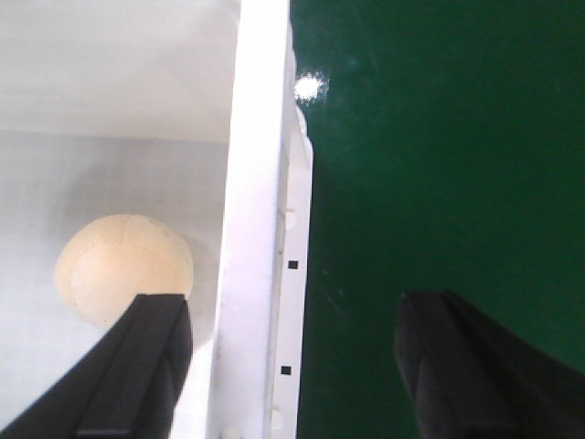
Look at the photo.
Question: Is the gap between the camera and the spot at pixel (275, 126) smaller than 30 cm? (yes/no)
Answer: yes

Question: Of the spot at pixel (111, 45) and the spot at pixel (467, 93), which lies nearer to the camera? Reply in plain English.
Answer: The spot at pixel (111, 45) is nearer.

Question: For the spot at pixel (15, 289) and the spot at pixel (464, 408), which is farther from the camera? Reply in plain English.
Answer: The spot at pixel (15, 289) is the farther one.

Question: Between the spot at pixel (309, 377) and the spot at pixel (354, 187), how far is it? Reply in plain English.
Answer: I get 14.7 cm.

